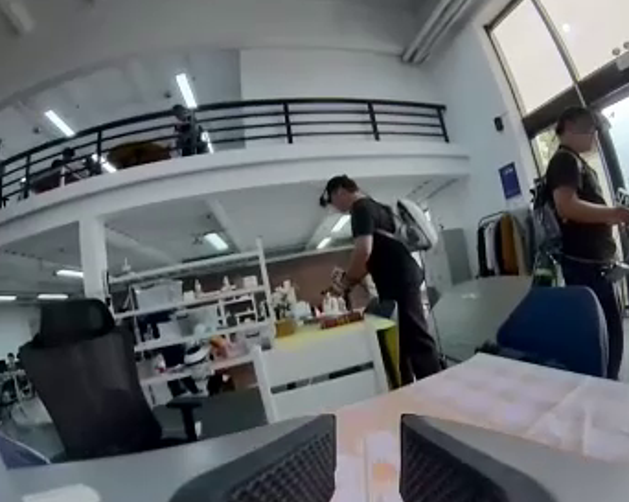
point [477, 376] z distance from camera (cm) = 46.1
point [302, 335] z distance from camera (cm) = 165.3
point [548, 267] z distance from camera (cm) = 111.8
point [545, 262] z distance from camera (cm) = 113.5
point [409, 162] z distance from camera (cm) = 377.7
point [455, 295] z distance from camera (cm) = 334.2
